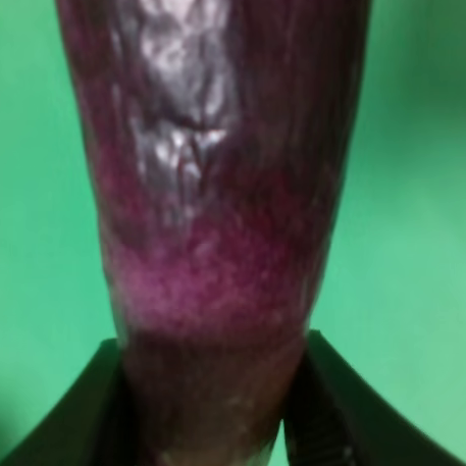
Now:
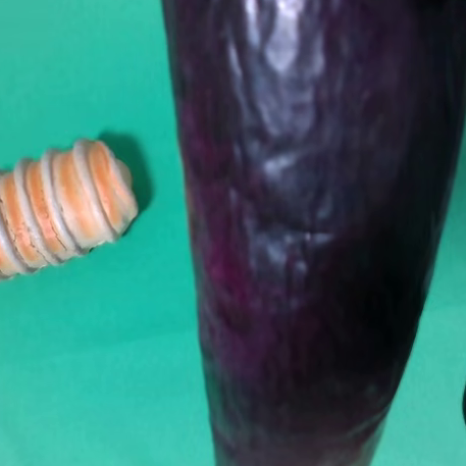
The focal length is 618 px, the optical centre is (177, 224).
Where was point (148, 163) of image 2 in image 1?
out of view
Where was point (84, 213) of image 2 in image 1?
out of view
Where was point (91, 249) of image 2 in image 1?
out of view
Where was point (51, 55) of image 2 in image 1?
out of view
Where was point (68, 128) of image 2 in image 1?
out of view
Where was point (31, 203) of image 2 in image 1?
out of view
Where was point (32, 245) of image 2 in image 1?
out of view
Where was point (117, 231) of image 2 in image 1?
out of view
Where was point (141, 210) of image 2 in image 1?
out of view
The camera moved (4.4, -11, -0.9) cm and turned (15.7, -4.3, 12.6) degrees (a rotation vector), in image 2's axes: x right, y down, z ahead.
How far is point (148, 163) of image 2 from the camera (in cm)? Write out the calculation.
In image 1: out of view, so can't triangulate
Depth: about 37.9 cm
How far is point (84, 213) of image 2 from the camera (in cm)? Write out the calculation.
In image 1: out of view, so can't triangulate
Depth: about 34.0 cm
